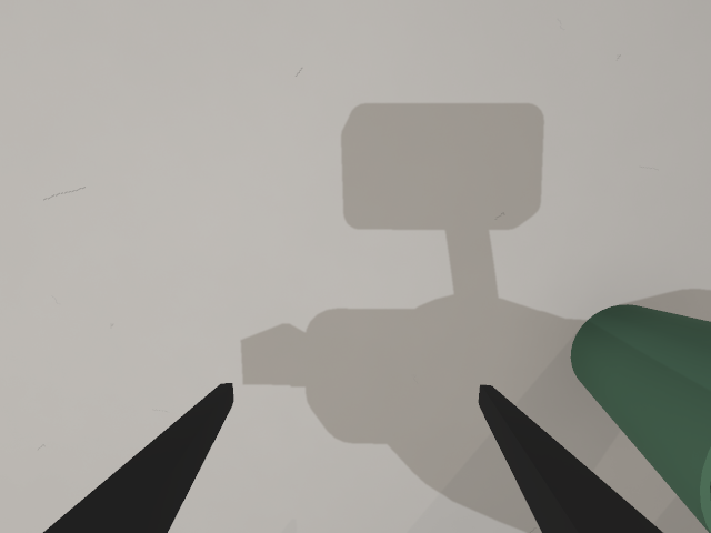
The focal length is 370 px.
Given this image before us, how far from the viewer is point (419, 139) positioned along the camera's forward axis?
0.591 feet

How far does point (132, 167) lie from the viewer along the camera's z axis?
184 mm

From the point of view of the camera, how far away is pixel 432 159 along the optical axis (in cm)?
18.2

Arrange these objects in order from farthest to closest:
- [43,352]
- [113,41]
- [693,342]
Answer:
[43,352], [113,41], [693,342]

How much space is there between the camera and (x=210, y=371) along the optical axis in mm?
203

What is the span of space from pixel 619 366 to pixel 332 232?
0.141 metres

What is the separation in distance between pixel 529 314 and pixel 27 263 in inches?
10.38

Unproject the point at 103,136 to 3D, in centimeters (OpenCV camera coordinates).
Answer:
(-12.3, -6.4, 18.1)

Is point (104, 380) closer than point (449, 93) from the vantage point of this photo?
No

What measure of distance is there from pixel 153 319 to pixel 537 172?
21.1 cm

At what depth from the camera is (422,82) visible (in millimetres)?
176

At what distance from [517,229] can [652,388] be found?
0.282 feet

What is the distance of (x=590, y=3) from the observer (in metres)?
0.169

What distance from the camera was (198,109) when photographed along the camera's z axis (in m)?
0.178

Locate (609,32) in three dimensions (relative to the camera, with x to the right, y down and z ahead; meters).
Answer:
(0.117, -0.108, 0.171)

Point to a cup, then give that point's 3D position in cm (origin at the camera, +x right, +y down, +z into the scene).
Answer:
[654, 391], at (10.9, 4.6, 13.6)

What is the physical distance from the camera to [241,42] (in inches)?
6.81
